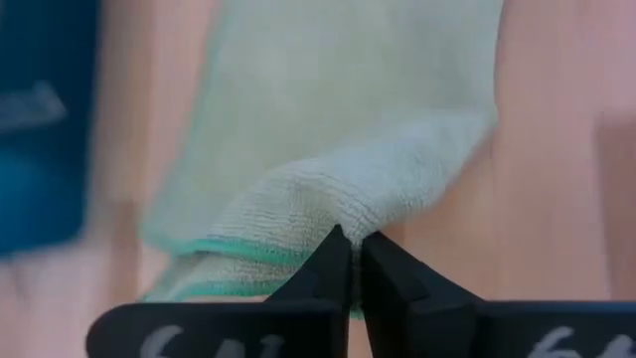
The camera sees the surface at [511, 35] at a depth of 158 millimetres.
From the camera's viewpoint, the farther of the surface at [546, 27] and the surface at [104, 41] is the surface at [104, 41].
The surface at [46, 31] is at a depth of 209 millimetres.
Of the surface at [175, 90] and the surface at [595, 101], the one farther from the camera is the surface at [175, 90].
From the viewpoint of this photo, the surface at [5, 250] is 194 millimetres away.
